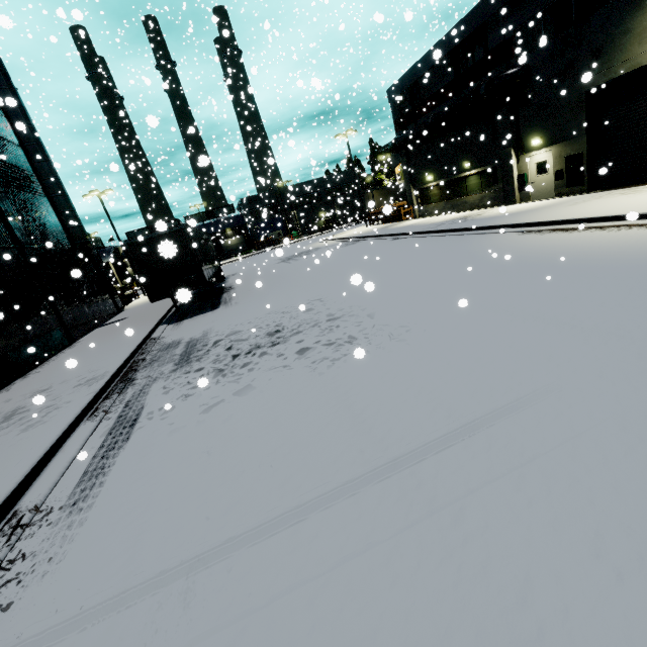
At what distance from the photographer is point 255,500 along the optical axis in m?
3.50

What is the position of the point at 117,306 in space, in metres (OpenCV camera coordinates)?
(-15.04, -1.22, 23.66)

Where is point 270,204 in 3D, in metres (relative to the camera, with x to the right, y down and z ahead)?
(-10.52, -23.55, 64.12)

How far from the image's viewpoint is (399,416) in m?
4.15

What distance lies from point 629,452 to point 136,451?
619 cm

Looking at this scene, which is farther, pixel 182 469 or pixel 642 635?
pixel 182 469

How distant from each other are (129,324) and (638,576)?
19.3 m

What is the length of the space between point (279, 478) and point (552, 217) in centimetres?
1388

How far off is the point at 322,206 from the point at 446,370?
58.8 m

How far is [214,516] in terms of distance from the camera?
347cm

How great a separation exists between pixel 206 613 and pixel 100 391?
277 inches

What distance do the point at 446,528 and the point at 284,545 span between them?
1416 mm

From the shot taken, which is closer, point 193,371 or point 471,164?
point 193,371

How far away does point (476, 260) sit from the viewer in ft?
34.5

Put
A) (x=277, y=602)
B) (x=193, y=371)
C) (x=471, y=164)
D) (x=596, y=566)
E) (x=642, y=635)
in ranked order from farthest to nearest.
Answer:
(x=471, y=164)
(x=193, y=371)
(x=277, y=602)
(x=596, y=566)
(x=642, y=635)

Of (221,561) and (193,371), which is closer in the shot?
(221,561)

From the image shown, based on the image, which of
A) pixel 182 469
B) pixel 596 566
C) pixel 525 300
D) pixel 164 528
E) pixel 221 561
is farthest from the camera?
pixel 525 300

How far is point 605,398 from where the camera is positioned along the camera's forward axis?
349 centimetres

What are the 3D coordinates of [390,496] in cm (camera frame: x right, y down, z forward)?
(64, 165, 309)

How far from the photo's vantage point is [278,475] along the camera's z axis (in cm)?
376

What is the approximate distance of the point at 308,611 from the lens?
2.36 metres

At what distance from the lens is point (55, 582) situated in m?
3.21

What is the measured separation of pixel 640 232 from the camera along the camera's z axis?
28.2ft
